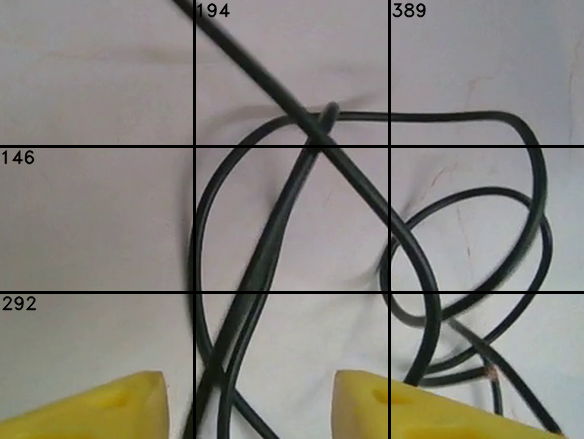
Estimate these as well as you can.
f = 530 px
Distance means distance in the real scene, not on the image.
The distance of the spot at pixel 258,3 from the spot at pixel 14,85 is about 8.1 centimetres.
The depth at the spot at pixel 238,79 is 15.1 centimetres.
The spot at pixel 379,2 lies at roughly 20.3 centimetres from the camera.
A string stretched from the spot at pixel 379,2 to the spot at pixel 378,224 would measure 8.6 centimetres.
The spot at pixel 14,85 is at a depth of 10.8 centimetres.
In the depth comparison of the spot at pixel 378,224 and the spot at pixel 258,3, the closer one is the spot at pixel 258,3.
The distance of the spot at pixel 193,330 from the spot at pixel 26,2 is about 8.6 centimetres.
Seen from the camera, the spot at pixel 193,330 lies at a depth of 13.2 centimetres.
